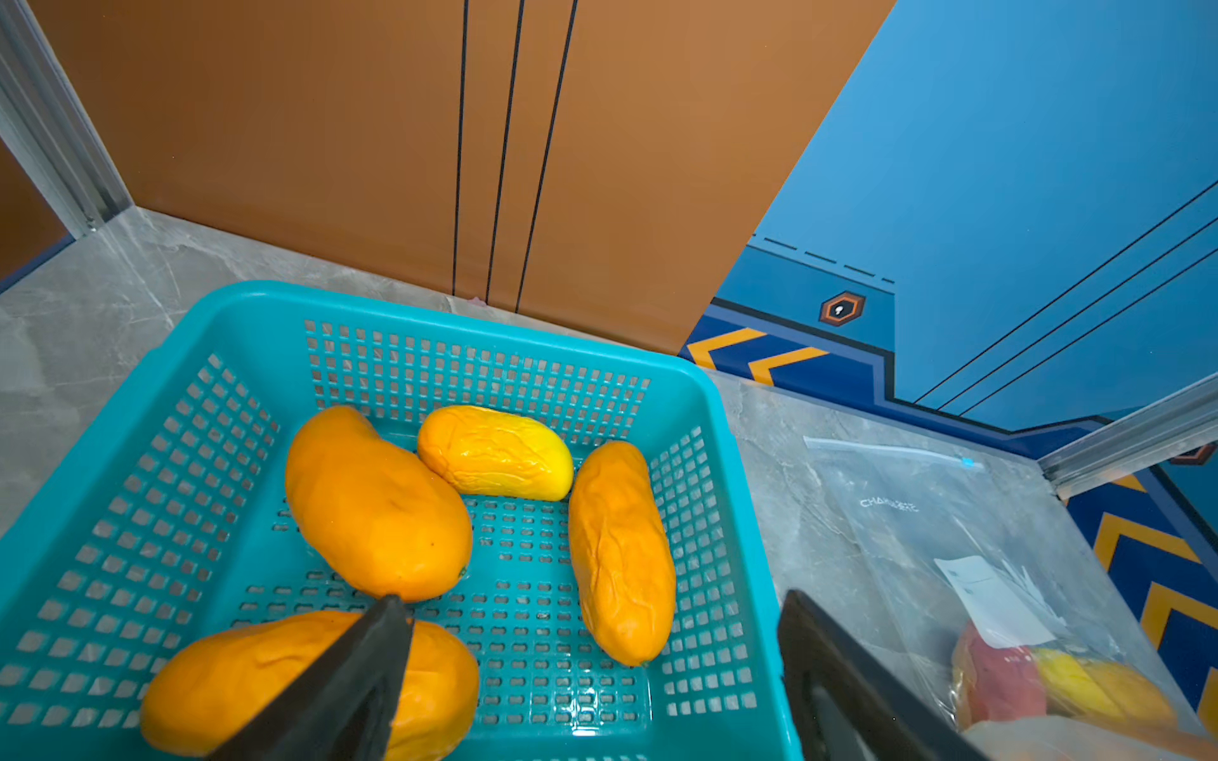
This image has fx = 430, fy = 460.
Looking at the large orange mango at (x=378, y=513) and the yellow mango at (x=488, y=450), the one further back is the yellow mango.
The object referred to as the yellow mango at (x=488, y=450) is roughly 11.2 centimeters long.
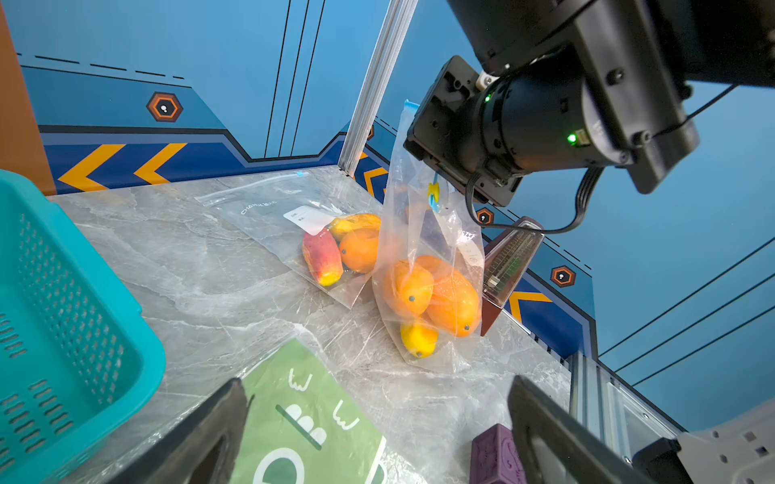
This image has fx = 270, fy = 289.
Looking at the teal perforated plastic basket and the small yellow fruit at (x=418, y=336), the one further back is the small yellow fruit.
